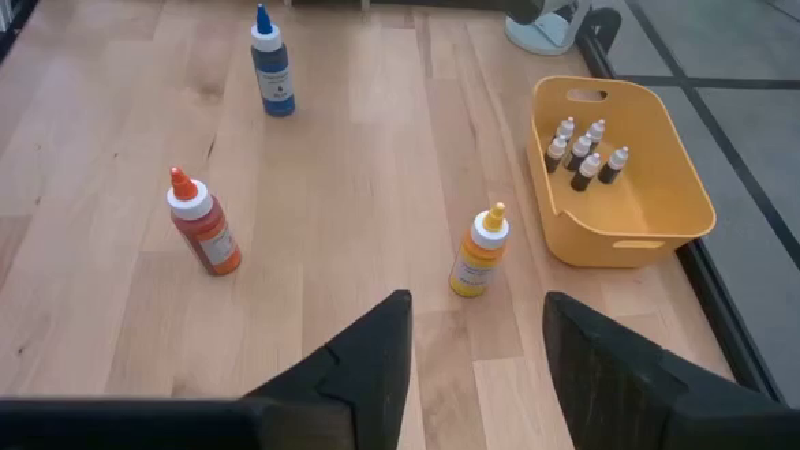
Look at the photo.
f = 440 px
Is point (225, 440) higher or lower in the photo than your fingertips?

Lower.

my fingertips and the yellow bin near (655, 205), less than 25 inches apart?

Yep.

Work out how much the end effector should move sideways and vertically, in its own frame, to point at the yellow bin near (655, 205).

Right by 8.7 inches; down by 2.8 inches.

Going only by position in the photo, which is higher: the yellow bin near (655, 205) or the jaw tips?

The yellow bin near (655, 205).

